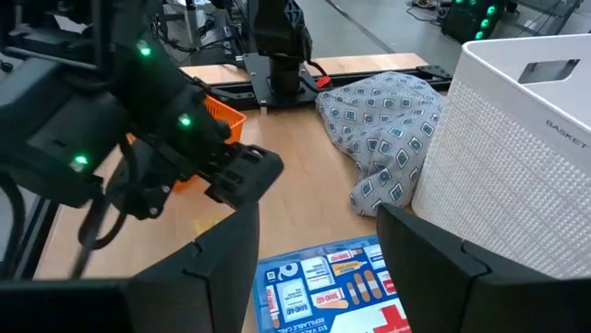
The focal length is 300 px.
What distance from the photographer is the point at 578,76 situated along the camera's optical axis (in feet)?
1.163

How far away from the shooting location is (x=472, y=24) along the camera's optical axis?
9.457 ft

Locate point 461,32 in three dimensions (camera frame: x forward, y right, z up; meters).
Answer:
(3.014, 1.699, 1.355)

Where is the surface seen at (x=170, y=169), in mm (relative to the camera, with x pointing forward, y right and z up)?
(218, -90, -2)

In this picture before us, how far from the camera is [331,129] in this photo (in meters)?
0.513

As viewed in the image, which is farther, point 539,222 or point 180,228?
point 180,228

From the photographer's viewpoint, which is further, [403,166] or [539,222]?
[403,166]

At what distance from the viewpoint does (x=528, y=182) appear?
0.234m

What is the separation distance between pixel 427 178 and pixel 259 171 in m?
0.236

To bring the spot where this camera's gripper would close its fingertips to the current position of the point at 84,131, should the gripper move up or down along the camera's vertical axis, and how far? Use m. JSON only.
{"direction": "up", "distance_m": 0.037}

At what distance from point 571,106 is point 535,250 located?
26.9 centimetres

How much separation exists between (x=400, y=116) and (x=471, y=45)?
0.523ft

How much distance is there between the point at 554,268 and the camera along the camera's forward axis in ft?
0.743

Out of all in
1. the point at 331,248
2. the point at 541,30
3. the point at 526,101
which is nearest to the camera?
the point at 526,101

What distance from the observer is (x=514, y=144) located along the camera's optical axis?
0.786 feet

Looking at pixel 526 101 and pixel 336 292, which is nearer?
pixel 526 101

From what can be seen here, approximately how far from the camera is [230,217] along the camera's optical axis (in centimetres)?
9.0

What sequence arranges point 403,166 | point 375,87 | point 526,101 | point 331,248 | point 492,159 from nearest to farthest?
1. point 526,101
2. point 492,159
3. point 331,248
4. point 403,166
5. point 375,87

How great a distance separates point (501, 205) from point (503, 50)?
0.157m

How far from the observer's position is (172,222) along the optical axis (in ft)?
1.228

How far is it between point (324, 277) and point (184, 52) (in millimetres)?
2424

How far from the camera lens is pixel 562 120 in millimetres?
198

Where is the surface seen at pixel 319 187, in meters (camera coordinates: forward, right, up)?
(0.431, 0.036, -0.030)

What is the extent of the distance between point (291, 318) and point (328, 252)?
3.00 inches

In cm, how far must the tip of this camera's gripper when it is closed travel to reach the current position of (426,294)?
4.3

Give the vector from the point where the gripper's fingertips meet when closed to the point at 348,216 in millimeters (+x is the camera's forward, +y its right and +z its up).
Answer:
(286, 61, -48)

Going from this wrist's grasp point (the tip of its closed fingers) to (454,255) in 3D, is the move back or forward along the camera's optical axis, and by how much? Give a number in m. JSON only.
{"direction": "back", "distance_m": 0.042}
